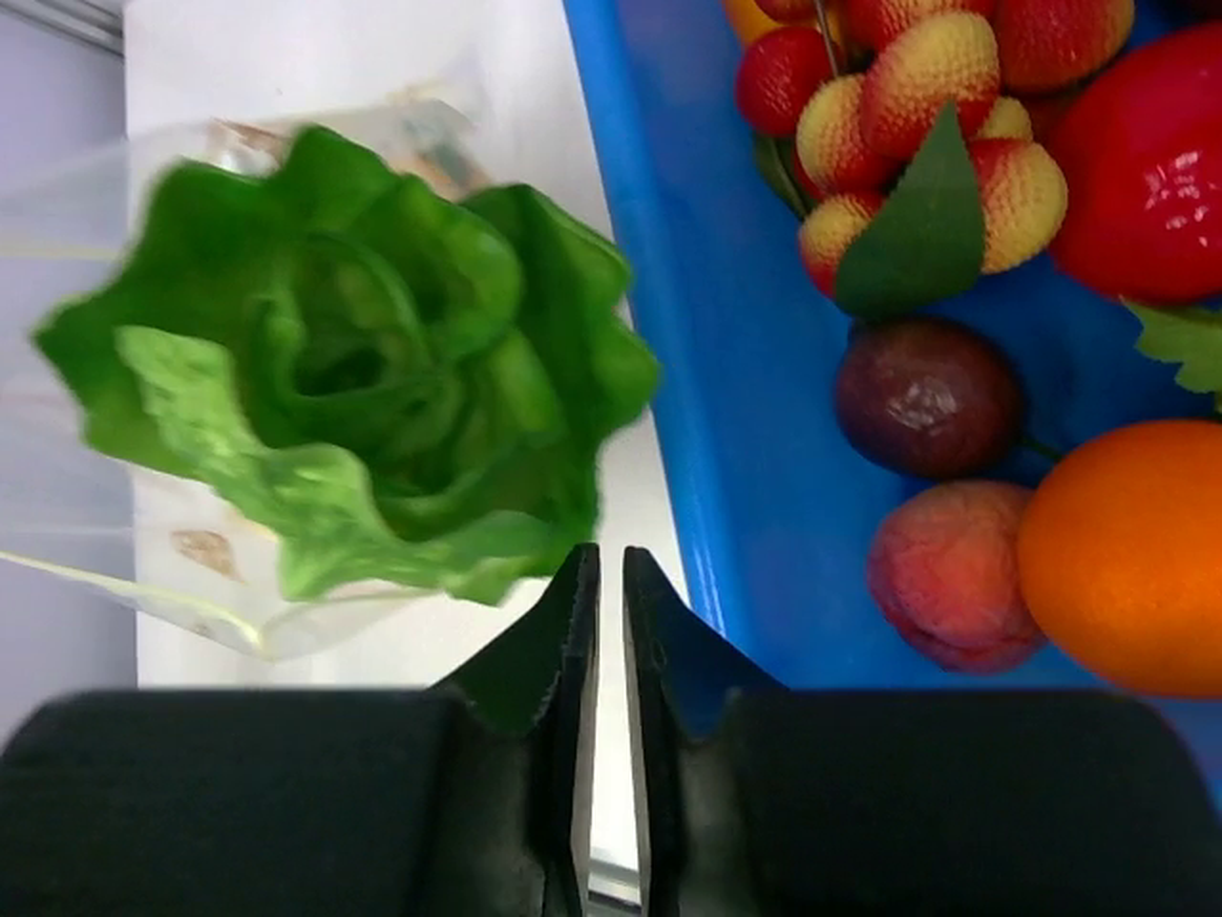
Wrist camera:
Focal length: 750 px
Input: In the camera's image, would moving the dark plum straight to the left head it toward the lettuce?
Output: yes
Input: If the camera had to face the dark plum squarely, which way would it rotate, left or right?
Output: right
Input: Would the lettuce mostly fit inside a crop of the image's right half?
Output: no
